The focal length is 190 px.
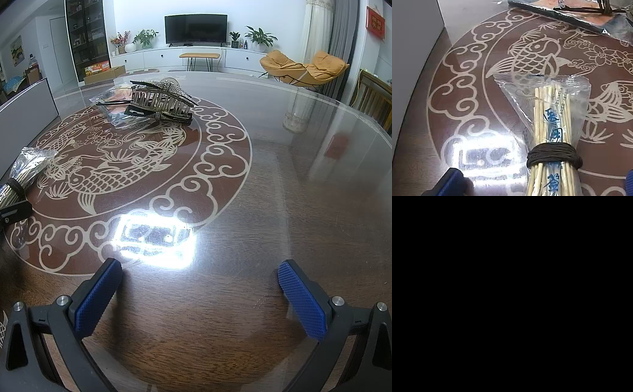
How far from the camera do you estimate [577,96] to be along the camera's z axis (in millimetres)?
134

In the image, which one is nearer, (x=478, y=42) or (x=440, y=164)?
(x=440, y=164)

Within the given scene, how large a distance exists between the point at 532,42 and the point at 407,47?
0.433ft

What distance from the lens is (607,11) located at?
0.686ft

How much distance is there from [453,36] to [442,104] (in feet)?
0.387

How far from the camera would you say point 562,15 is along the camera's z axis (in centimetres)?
22.2

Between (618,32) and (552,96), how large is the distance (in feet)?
0.474

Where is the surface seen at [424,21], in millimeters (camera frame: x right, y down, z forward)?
(-108, -92, 201)

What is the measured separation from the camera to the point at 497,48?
20.2 cm

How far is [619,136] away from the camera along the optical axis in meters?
0.119

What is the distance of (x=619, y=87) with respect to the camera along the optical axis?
0.148 metres

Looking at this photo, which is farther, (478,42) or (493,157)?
(478,42)

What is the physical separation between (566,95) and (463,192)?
0.094 m

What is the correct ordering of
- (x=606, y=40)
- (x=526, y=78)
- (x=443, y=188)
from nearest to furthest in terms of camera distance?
(x=443, y=188) < (x=526, y=78) < (x=606, y=40)

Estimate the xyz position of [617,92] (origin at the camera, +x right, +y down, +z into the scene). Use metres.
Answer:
(0.087, -0.006, 0.144)

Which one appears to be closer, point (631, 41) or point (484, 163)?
point (484, 163)

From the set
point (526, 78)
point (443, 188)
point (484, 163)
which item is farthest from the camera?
point (526, 78)

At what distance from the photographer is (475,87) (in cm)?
16.9

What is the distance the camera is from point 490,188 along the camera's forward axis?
0.110 metres

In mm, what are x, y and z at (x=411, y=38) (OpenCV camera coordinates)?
(-108, -63, 175)

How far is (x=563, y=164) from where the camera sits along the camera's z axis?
87 mm

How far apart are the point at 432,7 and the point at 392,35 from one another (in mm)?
99

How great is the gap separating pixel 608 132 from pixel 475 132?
0.097m
